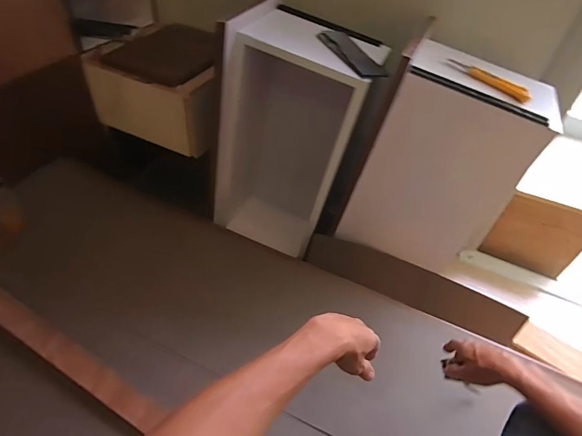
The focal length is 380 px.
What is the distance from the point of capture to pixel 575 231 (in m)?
1.288

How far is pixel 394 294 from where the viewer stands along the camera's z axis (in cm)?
109.9

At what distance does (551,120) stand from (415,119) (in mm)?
258

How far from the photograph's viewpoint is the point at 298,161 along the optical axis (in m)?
1.257

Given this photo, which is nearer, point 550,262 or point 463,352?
point 463,352

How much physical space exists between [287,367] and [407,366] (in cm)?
58.2

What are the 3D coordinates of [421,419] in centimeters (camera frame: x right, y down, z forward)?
(26.1, 40.4, 75.3)

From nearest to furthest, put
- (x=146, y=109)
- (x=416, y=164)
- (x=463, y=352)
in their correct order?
(x=463, y=352)
(x=416, y=164)
(x=146, y=109)

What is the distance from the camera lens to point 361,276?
1127mm

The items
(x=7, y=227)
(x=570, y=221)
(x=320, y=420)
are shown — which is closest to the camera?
(x=320, y=420)

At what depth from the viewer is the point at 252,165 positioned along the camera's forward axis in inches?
48.04

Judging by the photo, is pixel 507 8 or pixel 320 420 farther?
pixel 507 8

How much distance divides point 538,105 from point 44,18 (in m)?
1.456

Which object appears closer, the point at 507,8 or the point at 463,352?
the point at 463,352

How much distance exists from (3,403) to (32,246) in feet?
1.570

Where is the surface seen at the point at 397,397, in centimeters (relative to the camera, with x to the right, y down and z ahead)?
(22.1, 37.3, 78.1)

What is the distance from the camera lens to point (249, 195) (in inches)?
50.49

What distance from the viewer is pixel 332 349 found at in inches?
15.52

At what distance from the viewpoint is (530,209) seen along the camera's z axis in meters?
1.328

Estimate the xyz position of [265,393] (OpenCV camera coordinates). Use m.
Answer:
(-0.023, 0.158, 0.339)

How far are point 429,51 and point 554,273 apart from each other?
1.049m

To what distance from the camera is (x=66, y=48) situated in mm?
1337

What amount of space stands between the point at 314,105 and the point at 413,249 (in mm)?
530
